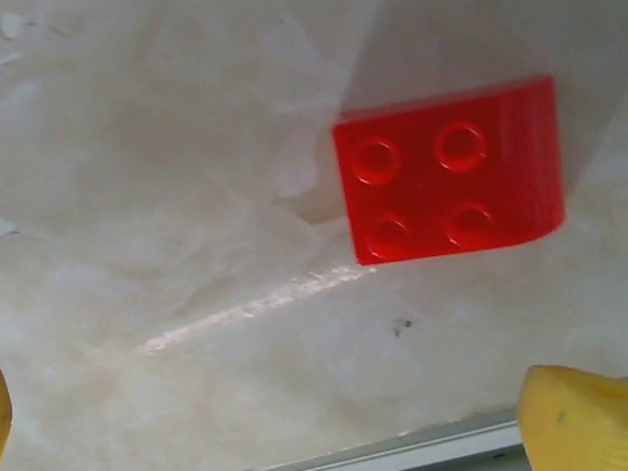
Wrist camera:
Input: A puck slides from the loose red lego near (452,191) horizontally toward the left border of the image. Will it go over the image's central vertical line?
A. yes
B. no
Output: A
Input: Ignoring the half of the frame that the loose red lego near (452,191) is in, which half remains to look at, right or left?
A. left
B. right
Output: A
